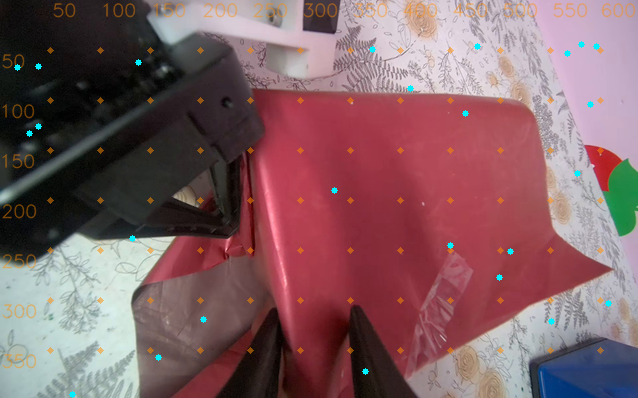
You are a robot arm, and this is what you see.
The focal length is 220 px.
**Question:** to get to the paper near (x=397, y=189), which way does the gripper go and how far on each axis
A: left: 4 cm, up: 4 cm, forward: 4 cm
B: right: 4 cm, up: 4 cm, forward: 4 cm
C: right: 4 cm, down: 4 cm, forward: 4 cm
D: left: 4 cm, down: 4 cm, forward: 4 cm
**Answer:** B

